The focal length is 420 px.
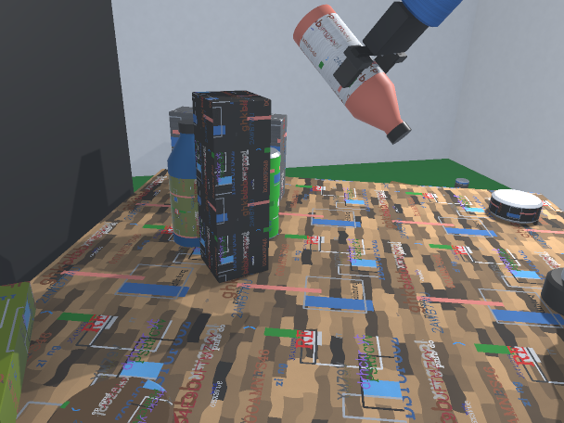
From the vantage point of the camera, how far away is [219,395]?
37.7cm

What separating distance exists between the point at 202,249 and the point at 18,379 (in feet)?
0.822

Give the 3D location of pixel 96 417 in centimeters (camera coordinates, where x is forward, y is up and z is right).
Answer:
(24.5, -11.6, -10.4)

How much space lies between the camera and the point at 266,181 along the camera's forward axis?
51.0 centimetres

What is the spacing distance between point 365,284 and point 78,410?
0.366 meters

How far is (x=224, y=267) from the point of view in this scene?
1.735 feet

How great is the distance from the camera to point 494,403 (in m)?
0.371

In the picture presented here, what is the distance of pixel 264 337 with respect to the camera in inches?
17.56

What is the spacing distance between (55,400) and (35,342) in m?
0.087

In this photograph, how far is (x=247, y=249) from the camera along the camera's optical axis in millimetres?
535

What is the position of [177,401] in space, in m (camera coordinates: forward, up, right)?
(0.371, -0.163, -0.089)

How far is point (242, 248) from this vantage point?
20.90 inches

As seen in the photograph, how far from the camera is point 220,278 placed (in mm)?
532

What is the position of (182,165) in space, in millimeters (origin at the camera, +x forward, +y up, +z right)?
(567, 61, -132)

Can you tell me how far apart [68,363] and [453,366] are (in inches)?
14.53

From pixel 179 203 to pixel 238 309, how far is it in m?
0.185

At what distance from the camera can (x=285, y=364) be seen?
0.412 m

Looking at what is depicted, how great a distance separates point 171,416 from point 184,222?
37.6 centimetres
